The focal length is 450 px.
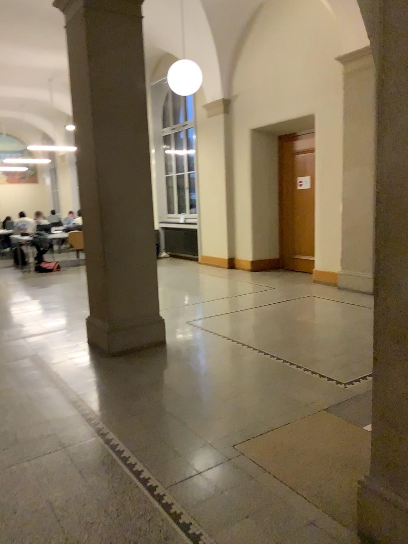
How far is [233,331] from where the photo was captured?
4.78 metres

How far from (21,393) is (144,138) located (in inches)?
95.9

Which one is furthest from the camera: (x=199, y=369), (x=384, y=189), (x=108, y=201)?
(x=108, y=201)

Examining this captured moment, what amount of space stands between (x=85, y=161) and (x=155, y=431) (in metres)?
2.56

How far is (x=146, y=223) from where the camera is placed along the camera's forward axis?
4.32m

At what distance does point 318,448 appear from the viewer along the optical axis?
2.52m

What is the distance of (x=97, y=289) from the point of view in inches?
163

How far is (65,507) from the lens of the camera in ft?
6.94

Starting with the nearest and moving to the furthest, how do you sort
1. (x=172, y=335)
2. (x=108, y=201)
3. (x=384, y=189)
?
(x=384, y=189)
(x=108, y=201)
(x=172, y=335)

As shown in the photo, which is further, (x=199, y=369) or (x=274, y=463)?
(x=199, y=369)

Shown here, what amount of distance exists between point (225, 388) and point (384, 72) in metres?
2.44

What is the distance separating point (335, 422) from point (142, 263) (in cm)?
231

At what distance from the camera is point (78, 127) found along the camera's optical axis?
4.25m

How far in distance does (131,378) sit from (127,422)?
2.43ft

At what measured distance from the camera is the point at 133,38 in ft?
13.0

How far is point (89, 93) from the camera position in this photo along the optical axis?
4.02 metres

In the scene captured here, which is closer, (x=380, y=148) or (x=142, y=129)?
(x=380, y=148)

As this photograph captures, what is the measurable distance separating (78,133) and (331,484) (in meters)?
3.58

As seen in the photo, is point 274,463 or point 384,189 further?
point 274,463

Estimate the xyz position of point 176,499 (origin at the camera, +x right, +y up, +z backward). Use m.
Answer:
(-0.13, -1.11, -2.14)

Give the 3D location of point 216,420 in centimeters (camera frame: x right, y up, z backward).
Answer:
(9, -99, -289)

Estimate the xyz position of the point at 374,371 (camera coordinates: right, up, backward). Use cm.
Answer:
(66, -41, -175)

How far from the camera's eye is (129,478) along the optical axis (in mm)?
2328
